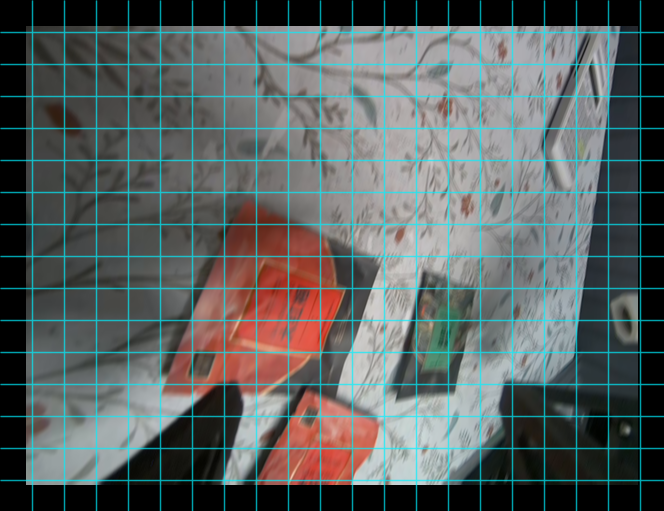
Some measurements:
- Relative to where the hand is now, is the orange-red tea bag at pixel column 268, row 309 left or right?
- Left.
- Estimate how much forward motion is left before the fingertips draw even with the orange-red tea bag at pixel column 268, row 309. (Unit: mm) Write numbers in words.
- Forty-one millimetres.
